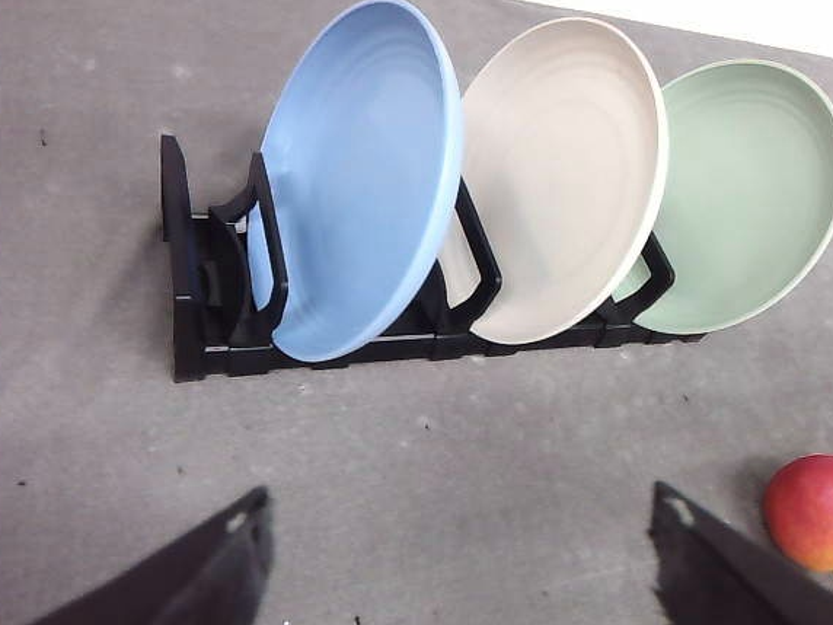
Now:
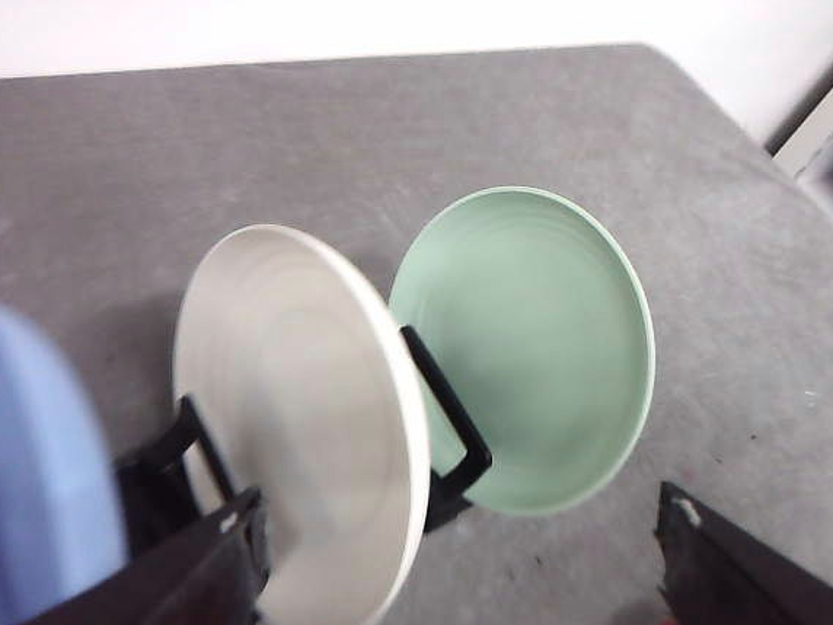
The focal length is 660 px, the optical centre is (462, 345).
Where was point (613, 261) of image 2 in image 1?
[821, 116]
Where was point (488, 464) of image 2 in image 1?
[670, 283]
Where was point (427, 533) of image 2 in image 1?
[596, 348]
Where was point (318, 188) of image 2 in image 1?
hidden
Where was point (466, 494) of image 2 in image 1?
[638, 320]
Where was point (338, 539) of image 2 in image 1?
[550, 284]
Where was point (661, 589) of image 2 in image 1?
[792, 455]
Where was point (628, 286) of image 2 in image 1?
[831, 136]
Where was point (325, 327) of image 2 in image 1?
[580, 113]
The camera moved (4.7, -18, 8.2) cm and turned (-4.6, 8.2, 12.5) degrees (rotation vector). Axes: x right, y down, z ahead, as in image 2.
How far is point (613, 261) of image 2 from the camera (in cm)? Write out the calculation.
Match in image 1: (821, 116)
Lens distortion: small
Without the rotation = (821, 116) rotated by (4.6, -8.2, -12.5) degrees = (657, 9)
Disparity in y = 9 − 261 = -252 px
Pixels from centre = 9 − 345 = -336 px
Depth = (focal length × move down − pixels from centre × move ahead) / disparity = (660 × (-18) − (-336) × 8.2) / (-252) = (-11880 − (-2755.2)) / (-252) = -9124.8 / (-252) = 36.2 cm
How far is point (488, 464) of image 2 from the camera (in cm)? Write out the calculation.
Match in image 1: (670, 283)
Lens distortion: small
Without the rotation = (670, 283) rotated by (4.6, -8.2, -12.5) degrees = (549, 199)
Disparity in y = 199 − 464 = -265 px
Pixels from centre = 199 − 345 = -146 px
Depth = (focal length × move down − pixels from centre × move ahead) / disparity = (660 × (-18) − (-146) × 8.2) / (-265) = (-11880 − (-1197.2)) / (-265) = -10682.8 / (-265) = 40.3 cm
